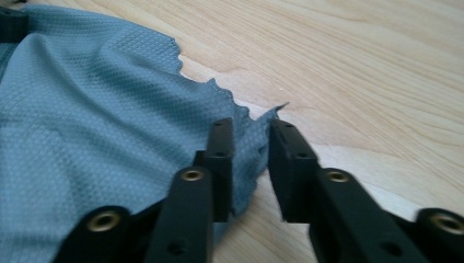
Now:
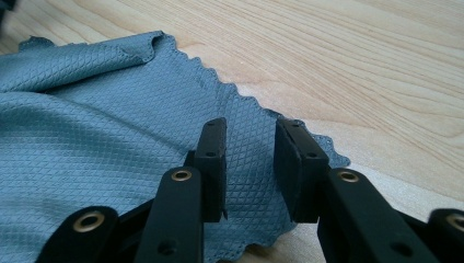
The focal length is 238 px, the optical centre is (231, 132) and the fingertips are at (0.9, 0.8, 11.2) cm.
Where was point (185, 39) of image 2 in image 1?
[229, 64]
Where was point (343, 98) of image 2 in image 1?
[372, 127]
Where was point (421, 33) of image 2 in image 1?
[448, 64]
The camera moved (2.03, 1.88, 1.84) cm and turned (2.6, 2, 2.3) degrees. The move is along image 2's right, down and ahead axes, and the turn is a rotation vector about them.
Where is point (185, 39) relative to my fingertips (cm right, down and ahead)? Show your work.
Same point in image 1: (229, 64)
Lens distortion: small
Without the rotation = (229, 64) rotated by (-2.6, -2, -2.3) degrees = (218, 76)
Shift in y = 76 - 39 = 37 px
Pixels from centre = 76 - 132 = -56 px
Depth = (focal length * move down - pixels from centre * move ahead) / shift = (238 * 1.88 - (-56) * 1.84) / 37 = (447.44 - (-103.04)) / 37 = 550.48 / 37 = 14.9 cm
Right of the camera = (x - centre x) * depth / focal length = (185 - 231) * 14.9 / 238 = -2.9 cm
Down from the camera = (y - centre y) * depth / focal length = (39 - 132) * 14.9 / 238 = -5.8 cm
Offset = (right, down, depth) - fingertips = (-2.9, -5.8, 14.9) - (0.9, 0.8, 11.2) = (-3.8, -6.6, 3.7) cm
Would the fingertips close on that exact spot? no
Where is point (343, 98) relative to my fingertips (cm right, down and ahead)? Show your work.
Same point in image 1: (372, 127)
Lens distortion: small
Without the rotation = (372, 127) rotated by (-2.6, -2, -2.3) degrees = (361, 132)
Shift in y = 132 - 98 = 34 px
Pixels from centre = 132 - 132 = 0 px
Depth = (focal length * move down - pixels from centre * move ahead) / shift = (238 * 1.88 - 0 * 1.84) / 34 = (447.44 - 0) / 34 = 447.44 / 34 = 13.2 cm
Right of the camera = (x - centre x) * depth / focal length = (343 - 231) * 13.2 / 238 = 6.2 cm
Down from the camera = (y - centre y) * depth / focal length = (98 - 132) * 13.2 / 238 = -1.9 cm
Offset = (right, down, depth) - fingertips = (6.2, -1.9, 13.2) - (0.9, 0.8, 11.2) = (5.3, -2.7, 2.0) cm
Would the fingertips close on that exact spot? no
